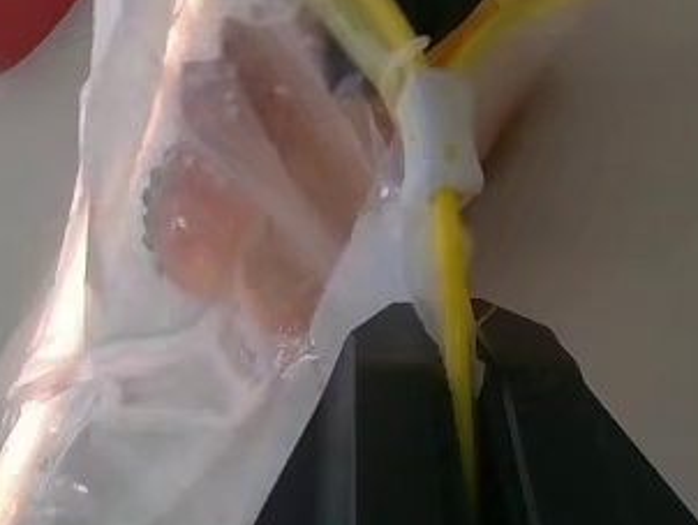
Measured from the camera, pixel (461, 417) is 7.5cm away.
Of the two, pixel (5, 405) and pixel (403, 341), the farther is pixel (5, 405).
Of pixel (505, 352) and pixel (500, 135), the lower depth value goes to pixel (505, 352).
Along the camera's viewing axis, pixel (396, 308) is 8.6cm out.
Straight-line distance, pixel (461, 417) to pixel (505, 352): 0.7cm.
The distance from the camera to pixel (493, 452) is 7.1cm.
